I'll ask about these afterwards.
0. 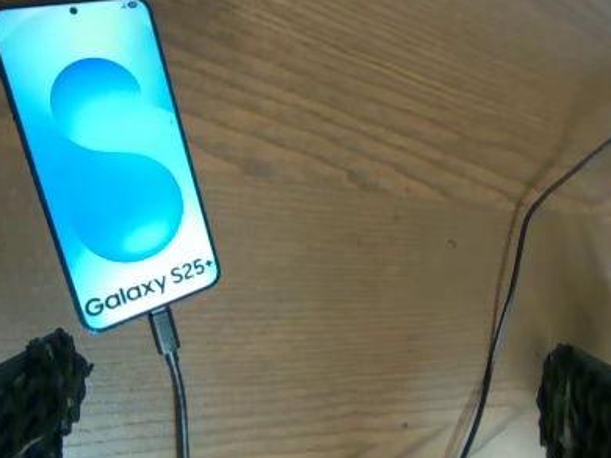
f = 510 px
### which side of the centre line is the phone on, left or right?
left

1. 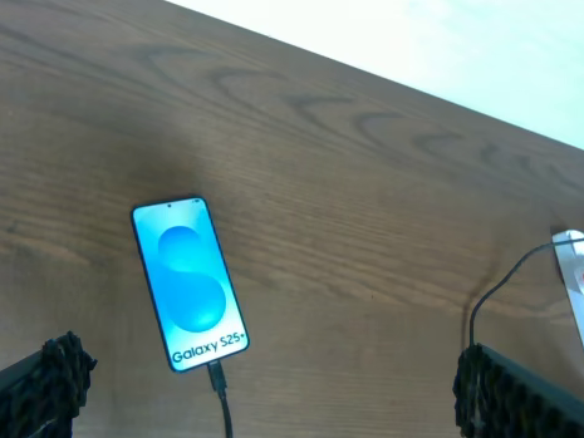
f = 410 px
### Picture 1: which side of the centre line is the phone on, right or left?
left

